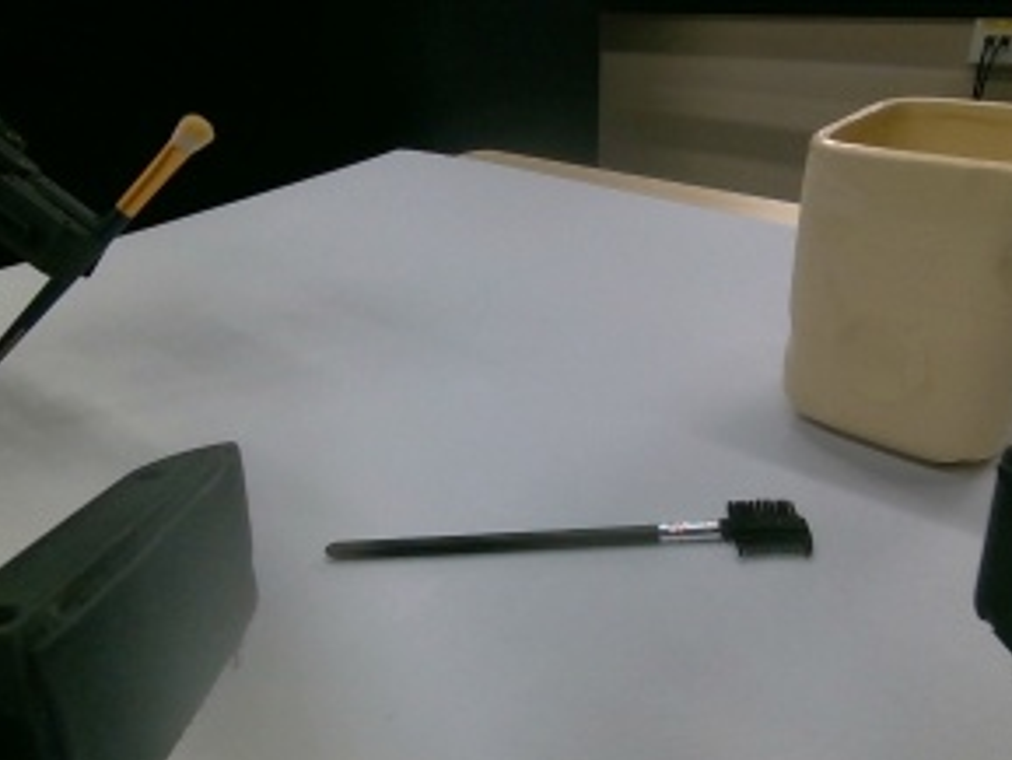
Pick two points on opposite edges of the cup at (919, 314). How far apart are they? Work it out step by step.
True span ≈ 13.1 cm
Edges: (884, 446), (976, 104)
Span in the image = √((976 − 884)² + (446 − 104)²) = 354 px
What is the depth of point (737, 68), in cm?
156.9
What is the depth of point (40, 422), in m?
0.35
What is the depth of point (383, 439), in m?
0.32
